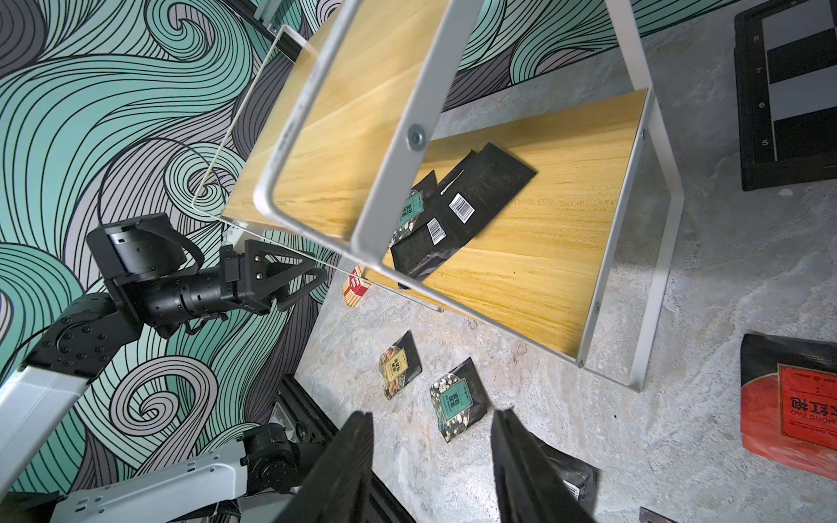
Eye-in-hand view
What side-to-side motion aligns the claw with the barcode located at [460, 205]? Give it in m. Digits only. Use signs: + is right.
0.033
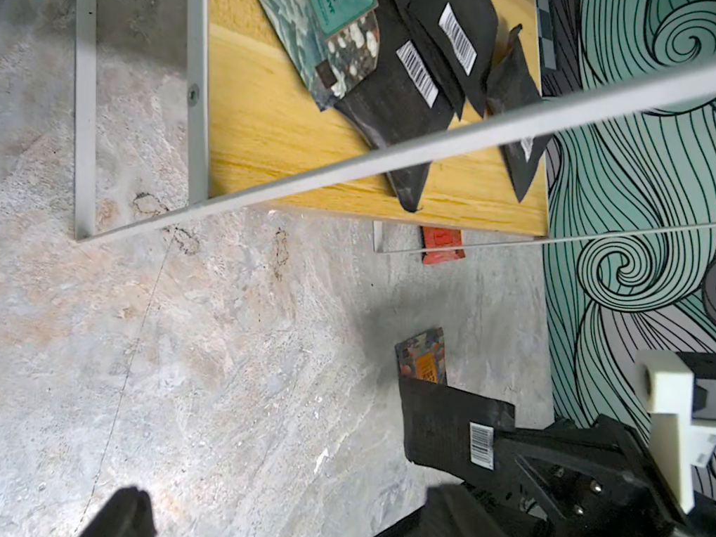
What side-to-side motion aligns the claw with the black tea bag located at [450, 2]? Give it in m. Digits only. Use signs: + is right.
0.088
